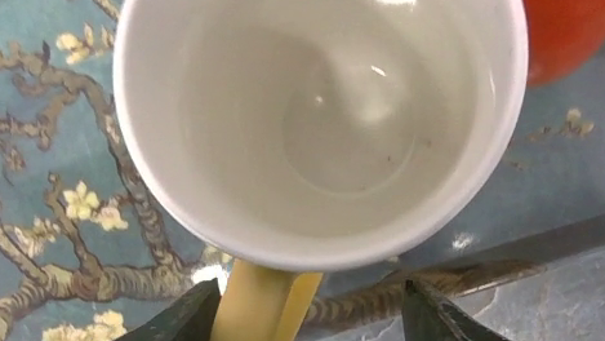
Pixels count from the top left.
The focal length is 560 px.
Please find the distance between the yellow mug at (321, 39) and the gripper's fingertips. Give it in inches. Digits only.
=> 2.5
